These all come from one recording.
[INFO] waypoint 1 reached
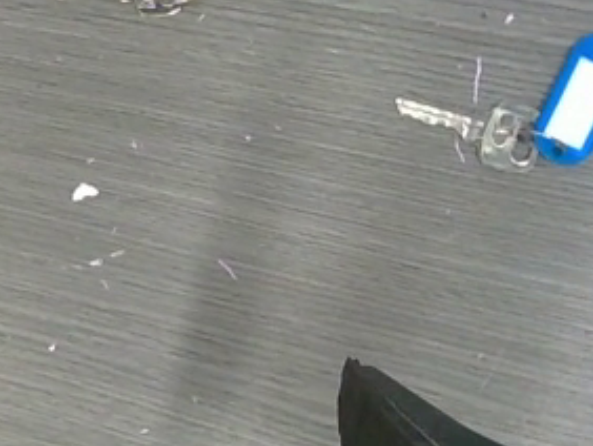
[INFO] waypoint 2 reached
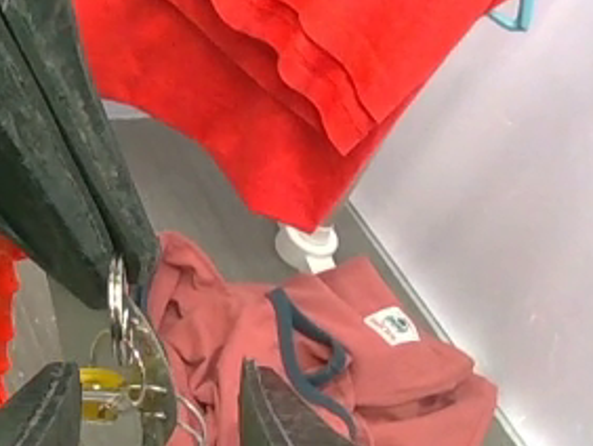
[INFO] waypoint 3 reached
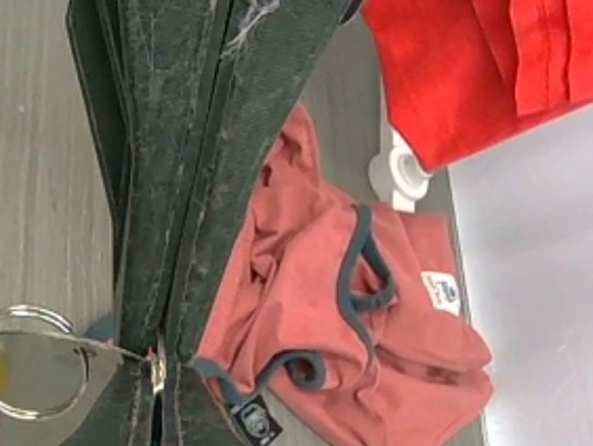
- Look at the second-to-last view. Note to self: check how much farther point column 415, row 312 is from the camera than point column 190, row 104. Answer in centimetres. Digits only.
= 20.6
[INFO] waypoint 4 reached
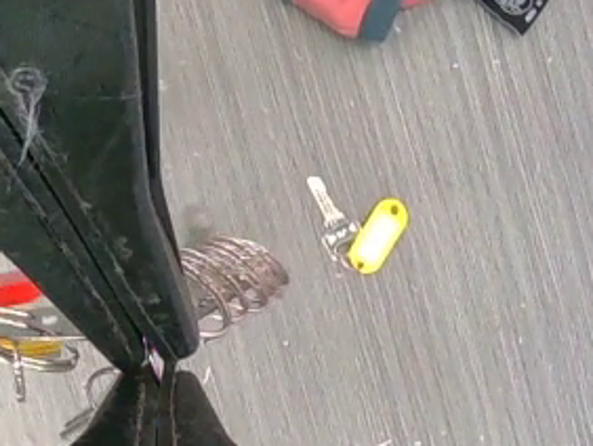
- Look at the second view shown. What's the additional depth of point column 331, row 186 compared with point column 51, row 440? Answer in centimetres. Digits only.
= 52.8
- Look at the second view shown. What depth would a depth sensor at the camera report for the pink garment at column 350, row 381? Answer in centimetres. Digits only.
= 69.5
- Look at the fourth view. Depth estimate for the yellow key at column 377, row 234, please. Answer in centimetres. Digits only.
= 50.1
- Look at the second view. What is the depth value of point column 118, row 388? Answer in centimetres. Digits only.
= 16.3
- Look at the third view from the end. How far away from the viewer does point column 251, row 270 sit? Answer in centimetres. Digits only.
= 79.3
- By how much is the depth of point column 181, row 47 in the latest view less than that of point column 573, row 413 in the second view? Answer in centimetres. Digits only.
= 27.6
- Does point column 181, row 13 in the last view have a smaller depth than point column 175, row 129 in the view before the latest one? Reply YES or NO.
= NO
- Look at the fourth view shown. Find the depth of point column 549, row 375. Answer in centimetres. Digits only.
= 53.4
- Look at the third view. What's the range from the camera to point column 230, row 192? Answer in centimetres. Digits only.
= 13.2
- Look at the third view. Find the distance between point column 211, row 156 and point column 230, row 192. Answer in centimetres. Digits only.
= 0.7
